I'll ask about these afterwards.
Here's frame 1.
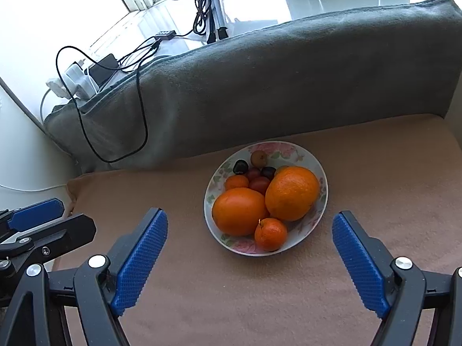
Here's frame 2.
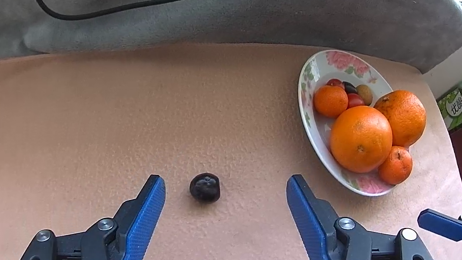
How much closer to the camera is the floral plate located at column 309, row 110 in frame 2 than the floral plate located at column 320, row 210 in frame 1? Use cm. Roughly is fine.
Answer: 6
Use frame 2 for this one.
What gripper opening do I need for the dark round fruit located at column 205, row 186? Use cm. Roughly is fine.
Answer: 2
